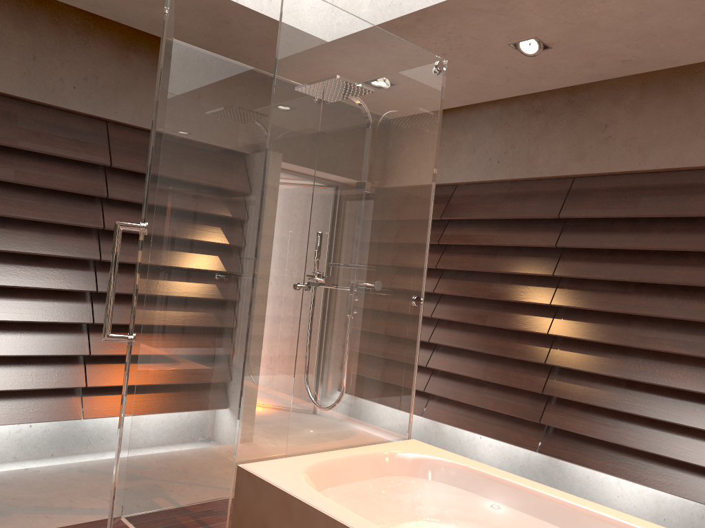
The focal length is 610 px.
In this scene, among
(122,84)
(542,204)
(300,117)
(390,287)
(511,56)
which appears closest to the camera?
(300,117)

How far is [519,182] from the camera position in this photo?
436cm

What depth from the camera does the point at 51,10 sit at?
3.46 meters

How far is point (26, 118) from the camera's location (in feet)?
11.2

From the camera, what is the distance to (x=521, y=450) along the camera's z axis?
4174mm

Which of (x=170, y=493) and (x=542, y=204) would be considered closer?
(x=170, y=493)

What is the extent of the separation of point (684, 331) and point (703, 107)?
1261 millimetres

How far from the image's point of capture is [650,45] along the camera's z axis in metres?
3.07

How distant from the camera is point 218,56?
2971 mm

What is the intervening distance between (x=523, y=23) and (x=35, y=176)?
2.72 metres

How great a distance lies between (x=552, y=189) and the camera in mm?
4111

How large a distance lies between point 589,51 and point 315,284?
205cm

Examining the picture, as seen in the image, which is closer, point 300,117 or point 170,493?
point 300,117

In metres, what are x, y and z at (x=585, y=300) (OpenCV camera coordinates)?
(1.44, 0.22, 3.78)

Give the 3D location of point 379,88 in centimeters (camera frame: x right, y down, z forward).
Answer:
(11, -72, 248)

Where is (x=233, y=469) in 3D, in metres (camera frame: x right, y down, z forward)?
(-0.41, 0.71, 2.11)

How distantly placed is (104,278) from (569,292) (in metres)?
2.89

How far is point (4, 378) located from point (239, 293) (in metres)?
1.43

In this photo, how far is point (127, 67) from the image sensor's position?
3.76 metres

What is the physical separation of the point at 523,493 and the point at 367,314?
0.88 m

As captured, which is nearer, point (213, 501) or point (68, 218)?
point (213, 501)

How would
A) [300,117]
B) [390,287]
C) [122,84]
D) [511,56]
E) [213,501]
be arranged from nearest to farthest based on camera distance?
[300,117]
[390,287]
[213,501]
[511,56]
[122,84]

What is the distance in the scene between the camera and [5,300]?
3.36 metres
